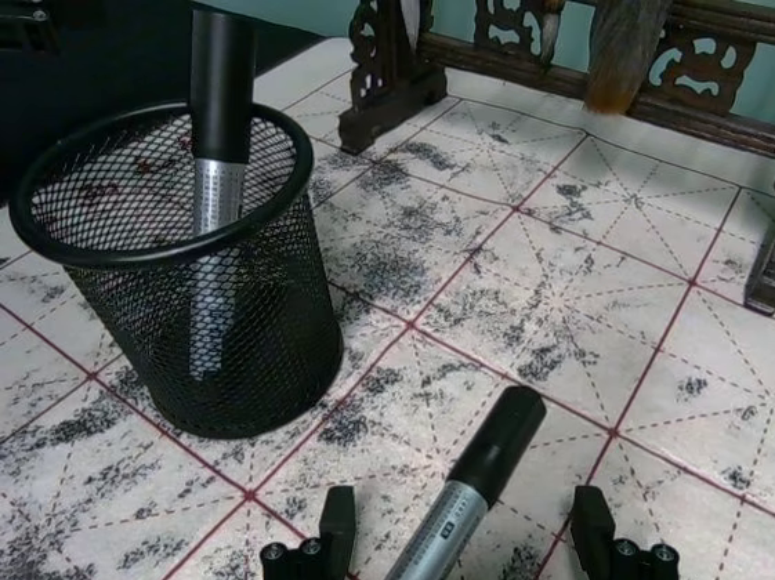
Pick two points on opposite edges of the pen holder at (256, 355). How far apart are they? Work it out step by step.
True size ≈ 12.7 cm
Edge pixels: (111, 119), (325, 390)
Size in the image = sqrt((325 - 111)^2 + (390 - 119)^2) = 345 px
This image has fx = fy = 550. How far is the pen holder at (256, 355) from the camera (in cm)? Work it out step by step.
Depth = focal length * true size / size in the image = 550 * 12.7 / 345 = 20.2 cm
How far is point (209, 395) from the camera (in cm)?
19.3
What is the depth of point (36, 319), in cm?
25.4
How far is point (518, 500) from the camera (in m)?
0.195
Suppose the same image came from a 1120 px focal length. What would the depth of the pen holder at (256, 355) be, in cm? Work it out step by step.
Depth = focal length * true size / size in the image = 1120 * 12.7 / 345 = 41.2 cm
